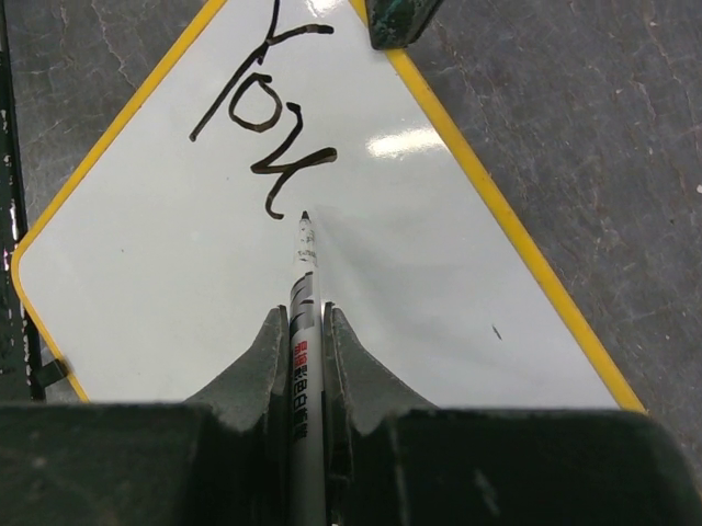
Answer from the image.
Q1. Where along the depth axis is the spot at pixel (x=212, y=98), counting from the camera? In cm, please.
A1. About 20.3 centimeters

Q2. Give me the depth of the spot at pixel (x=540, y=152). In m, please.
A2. About 0.411 meters

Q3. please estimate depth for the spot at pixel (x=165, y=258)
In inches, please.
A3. About 9.1 inches

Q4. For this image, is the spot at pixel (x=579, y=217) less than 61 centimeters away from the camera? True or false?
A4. True

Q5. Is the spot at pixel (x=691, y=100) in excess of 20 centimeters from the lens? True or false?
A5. True

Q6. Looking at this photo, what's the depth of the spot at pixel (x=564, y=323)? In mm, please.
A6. About 171 millimeters

